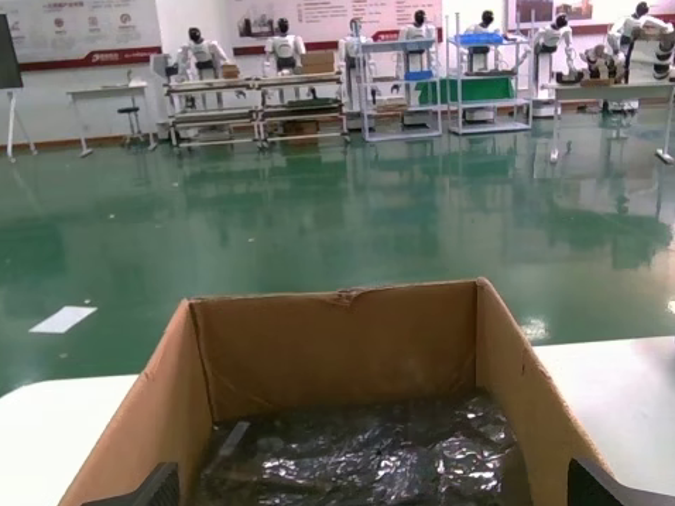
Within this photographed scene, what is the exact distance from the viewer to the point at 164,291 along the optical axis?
286.5 cm

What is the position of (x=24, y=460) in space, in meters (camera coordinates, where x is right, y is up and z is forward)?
(-0.286, -0.189, 0.515)

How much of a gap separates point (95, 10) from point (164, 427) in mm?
7138

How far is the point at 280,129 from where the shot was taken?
655.0 centimetres

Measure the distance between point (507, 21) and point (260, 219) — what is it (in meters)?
4.683

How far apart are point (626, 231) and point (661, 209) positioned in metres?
0.505

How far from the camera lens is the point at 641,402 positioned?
527 millimetres

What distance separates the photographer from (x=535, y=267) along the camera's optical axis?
9.172 ft

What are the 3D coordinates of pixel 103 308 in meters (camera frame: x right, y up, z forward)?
(-1.141, -0.272, 2.743)

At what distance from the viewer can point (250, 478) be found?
1.441 ft

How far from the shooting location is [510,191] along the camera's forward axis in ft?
13.369

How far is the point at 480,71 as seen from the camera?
6.293 meters

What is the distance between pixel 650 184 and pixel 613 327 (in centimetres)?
227.8

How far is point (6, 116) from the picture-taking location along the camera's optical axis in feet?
20.529

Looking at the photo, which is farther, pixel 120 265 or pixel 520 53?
pixel 520 53

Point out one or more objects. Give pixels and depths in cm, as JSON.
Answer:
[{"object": "box", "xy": [332, 346], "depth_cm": 45.8}, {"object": "packaging", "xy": [359, 465], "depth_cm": 43.0}]

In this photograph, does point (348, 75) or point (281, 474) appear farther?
point (348, 75)

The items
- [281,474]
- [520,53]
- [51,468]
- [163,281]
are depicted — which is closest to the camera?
[281,474]
